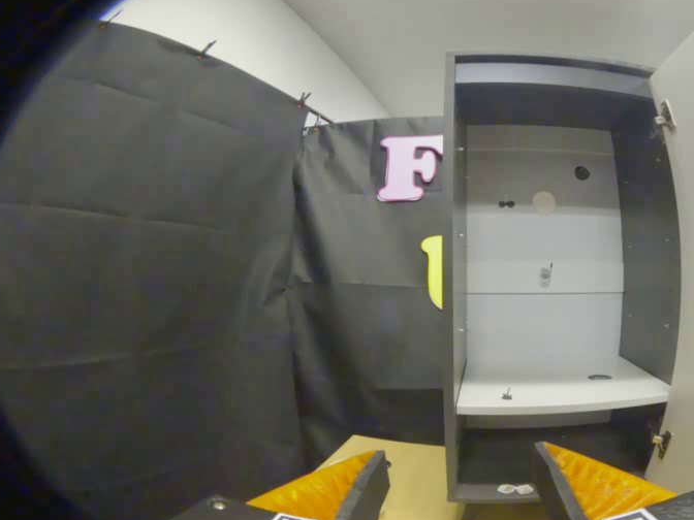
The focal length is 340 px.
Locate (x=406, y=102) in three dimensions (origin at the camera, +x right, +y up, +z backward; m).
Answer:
(0.471, 1.811, -2.973)

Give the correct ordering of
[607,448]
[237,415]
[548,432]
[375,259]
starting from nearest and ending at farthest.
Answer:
[607,448] < [548,432] < [237,415] < [375,259]

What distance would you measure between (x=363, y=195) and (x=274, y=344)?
0.743 meters

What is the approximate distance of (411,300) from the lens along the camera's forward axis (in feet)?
3.784

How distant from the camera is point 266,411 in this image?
3.636ft

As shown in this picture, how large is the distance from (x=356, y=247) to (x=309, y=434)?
0.891 meters

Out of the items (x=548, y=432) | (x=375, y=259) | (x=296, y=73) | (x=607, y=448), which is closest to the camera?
(x=607, y=448)

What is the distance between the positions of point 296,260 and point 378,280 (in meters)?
0.342

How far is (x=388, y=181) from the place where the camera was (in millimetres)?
1346

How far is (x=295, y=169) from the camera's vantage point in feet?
4.698

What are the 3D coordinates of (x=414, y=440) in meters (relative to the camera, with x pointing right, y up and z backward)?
(0.199, -0.753, -1.036)

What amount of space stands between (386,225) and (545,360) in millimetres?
823

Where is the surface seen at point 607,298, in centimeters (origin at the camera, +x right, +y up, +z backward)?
(59.7, -9.9, -58.5)

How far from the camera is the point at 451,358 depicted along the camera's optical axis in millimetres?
437

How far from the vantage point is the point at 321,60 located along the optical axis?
2.072 m

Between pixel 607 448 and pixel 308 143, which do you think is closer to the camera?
pixel 607 448

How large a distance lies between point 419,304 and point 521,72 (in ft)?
2.972

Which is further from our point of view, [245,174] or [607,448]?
[245,174]

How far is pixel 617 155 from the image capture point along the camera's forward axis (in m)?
0.562

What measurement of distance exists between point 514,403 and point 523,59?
0.680m

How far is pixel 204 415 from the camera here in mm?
909

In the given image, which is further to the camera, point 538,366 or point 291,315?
point 291,315

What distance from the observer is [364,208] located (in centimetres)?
132.1
